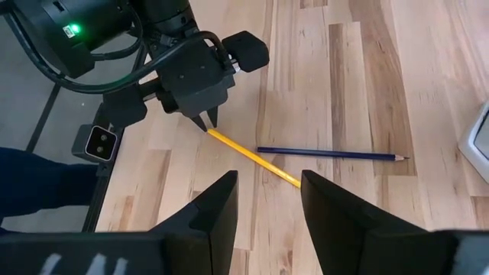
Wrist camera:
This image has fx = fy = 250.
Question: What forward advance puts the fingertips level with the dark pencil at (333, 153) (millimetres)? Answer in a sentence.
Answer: To be level with the dark pencil at (333, 153), the gripper must still advance 177 millimetres.

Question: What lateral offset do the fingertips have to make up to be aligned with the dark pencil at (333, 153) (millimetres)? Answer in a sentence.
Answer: Lining my fingers up with the dark pencil at (333, 153) takes a sideways move of 91 millimetres right.

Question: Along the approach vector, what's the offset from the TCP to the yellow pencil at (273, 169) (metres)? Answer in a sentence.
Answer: The forward offset of the yellow pencil at (273, 169) from the gripper's fingertips along the gripper's pointing direction is 0.180 metres.

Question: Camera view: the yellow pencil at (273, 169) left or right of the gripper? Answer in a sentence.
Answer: With the gripper as reference, the yellow pencil at (273, 169) sits to the right.

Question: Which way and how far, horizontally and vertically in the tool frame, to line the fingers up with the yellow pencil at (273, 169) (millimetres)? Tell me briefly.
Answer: Shift 20 millimetres right and 89 millimetres down.

